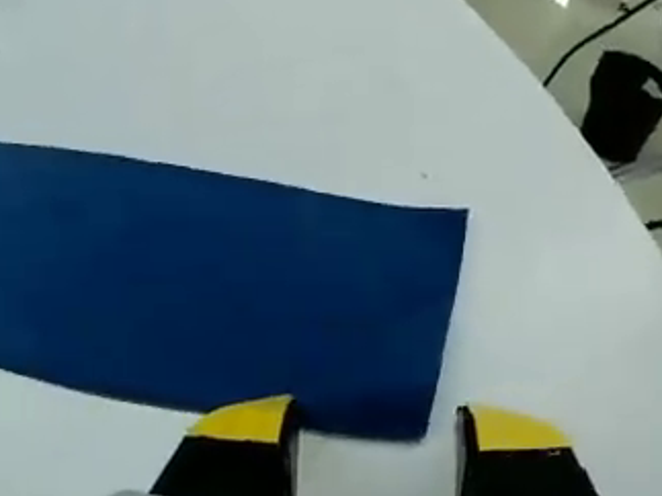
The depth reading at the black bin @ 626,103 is 102.2 centimeters.
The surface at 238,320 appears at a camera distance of 15.4 centimeters.
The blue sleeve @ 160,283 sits 16.4 centimeters from the camera.
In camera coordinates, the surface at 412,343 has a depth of 14.4 centimeters.
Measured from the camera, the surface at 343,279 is 16.0 centimeters away.
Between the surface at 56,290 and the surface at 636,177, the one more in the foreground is the surface at 56,290.
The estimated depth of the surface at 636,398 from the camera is 12.3 centimeters.
